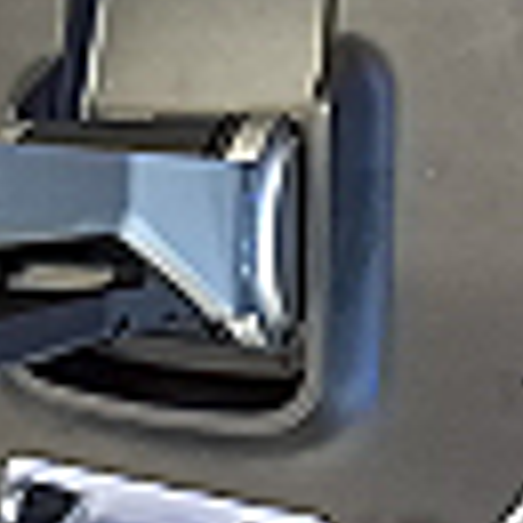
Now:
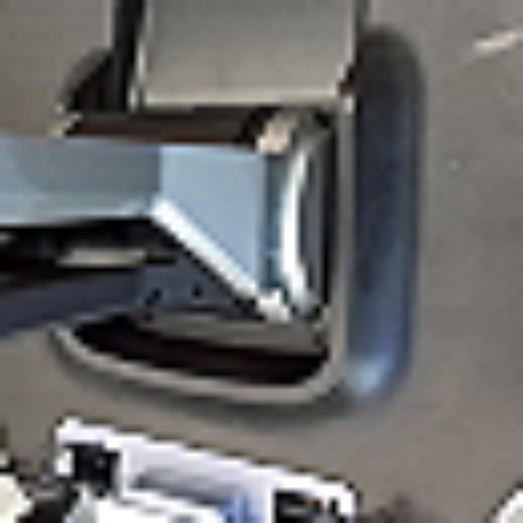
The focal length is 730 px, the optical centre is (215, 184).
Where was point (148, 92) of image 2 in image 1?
[102, 99]
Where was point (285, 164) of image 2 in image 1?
[261, 172]
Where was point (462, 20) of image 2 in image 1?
[437, 23]
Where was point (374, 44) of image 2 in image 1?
[343, 49]
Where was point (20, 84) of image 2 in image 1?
out of view
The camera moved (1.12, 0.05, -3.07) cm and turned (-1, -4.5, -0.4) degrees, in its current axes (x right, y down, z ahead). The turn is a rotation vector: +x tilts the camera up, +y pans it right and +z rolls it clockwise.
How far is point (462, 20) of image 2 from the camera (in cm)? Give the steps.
In image 1: (437, 23)
Lens distortion: small
Without the rotation = (437, 23) rotated by (1, 4.5, 0.4) degrees = (504, 7)
Disparity in x = 504 - 462 = 42 px
Pixels from centre = 504 - 215 = 289 px
Depth = (focal length * move right - pixels from centre * move ahead) / disparity = (730 * 1.12 - 289 * (-3.07)) / 42 = (817.6 - (-887.23)) / 42 = 1704.83 / 42 = 40.6 cm
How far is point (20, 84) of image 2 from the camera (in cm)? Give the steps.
In image 1: out of view, so can't triangulate
Depth: about 57.9 cm
